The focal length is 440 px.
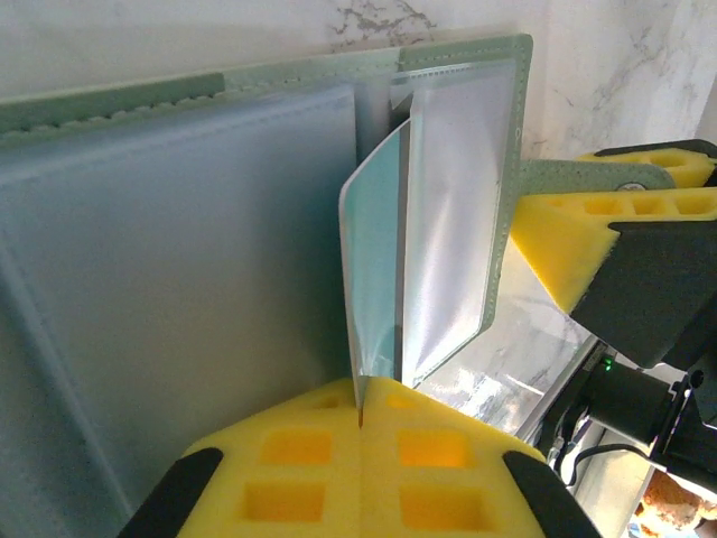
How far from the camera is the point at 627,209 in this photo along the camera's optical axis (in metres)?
0.13

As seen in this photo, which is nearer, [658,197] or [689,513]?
[658,197]

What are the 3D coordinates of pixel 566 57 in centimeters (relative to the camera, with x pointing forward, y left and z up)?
(16.0, -7.7, 7.7)

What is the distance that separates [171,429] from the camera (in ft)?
0.26

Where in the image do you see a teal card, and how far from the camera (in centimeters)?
(375, 248), 9.9 centimeters

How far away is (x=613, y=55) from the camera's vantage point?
0.20m

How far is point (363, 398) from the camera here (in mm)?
80

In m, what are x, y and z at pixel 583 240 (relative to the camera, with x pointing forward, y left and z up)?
(0.130, -0.068, 0.008)

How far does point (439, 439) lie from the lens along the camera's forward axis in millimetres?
70

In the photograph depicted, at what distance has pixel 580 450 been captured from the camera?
469mm

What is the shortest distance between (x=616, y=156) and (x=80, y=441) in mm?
185

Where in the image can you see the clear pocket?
[448, 191]

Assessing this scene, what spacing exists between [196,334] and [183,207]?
0.02m

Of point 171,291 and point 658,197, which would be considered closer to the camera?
point 171,291

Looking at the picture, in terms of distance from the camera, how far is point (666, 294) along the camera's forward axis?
0.13 m

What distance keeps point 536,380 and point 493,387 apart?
3.24 inches

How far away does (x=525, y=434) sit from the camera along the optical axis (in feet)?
1.06

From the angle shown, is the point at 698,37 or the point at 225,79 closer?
the point at 225,79

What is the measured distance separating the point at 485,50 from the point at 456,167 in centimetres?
3.2
